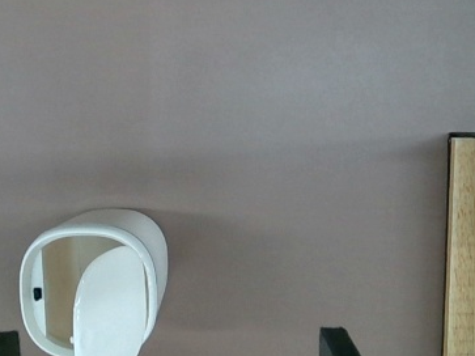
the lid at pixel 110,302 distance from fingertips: 0.341 m
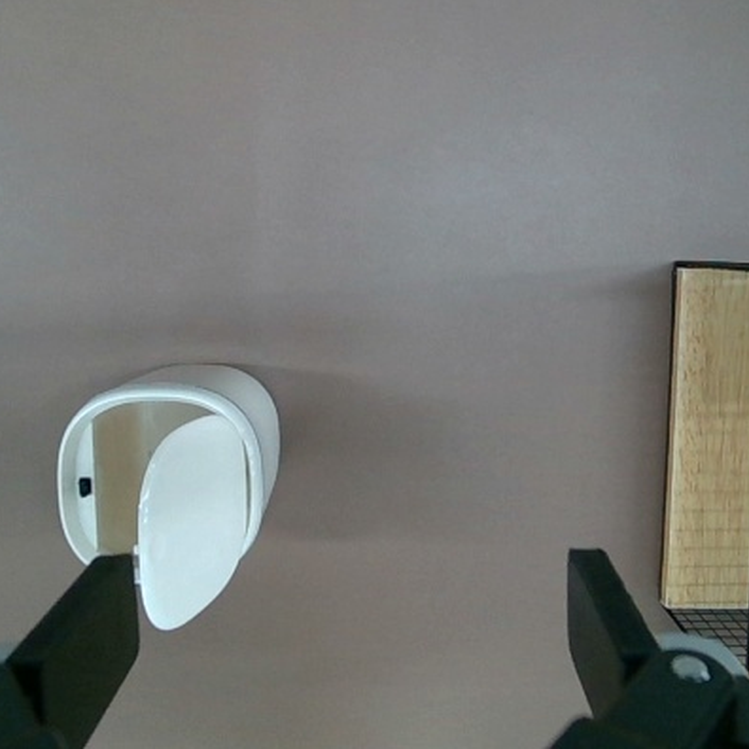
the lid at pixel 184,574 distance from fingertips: 0.299 m
